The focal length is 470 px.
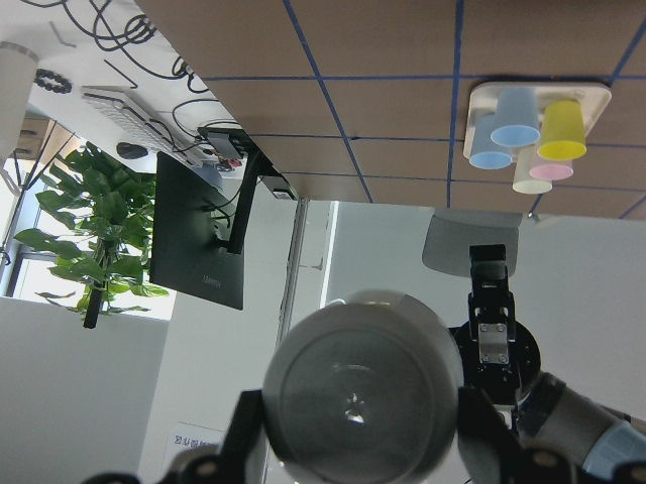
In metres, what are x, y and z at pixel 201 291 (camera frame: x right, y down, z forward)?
(-0.322, 0.130, 1.223)

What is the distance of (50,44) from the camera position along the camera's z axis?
96.5 centimetres

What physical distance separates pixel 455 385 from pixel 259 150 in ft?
3.860

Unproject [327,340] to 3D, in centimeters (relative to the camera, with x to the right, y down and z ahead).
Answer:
(0.1, 3.1, 14.6)

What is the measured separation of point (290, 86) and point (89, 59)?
1.531 ft

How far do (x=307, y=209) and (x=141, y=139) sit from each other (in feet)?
1.779

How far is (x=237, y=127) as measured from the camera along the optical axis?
1.263 metres

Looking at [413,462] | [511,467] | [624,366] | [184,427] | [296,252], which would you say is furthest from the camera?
[184,427]

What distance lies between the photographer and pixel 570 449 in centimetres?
46.0

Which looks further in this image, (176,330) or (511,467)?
(176,330)

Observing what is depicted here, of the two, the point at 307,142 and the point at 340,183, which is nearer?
the point at 307,142

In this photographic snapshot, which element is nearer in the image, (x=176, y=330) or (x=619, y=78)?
(x=619, y=78)

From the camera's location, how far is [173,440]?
2589 millimetres

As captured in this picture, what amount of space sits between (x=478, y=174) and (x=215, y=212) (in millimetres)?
711

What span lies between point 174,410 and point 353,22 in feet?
8.136

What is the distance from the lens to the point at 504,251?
35.7 cm

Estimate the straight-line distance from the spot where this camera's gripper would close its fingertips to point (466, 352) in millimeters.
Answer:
250

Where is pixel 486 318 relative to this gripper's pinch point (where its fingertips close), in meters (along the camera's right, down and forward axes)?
(0.112, 0.001, 0.203)

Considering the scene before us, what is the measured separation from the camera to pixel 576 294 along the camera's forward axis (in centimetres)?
232.6

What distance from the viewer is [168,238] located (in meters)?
1.090

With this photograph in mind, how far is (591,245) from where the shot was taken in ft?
7.751

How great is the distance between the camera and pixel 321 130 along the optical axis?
105.2cm

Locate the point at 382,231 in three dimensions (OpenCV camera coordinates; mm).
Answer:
(317, -60, 2618)

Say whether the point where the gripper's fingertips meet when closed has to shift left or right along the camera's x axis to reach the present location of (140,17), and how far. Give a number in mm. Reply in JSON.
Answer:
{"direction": "left", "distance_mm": 338}

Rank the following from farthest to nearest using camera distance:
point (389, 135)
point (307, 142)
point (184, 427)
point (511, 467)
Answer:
point (184, 427), point (307, 142), point (389, 135), point (511, 467)

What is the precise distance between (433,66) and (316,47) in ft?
0.632

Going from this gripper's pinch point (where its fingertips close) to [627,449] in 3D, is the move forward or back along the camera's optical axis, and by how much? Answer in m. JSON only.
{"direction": "forward", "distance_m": 0.284}
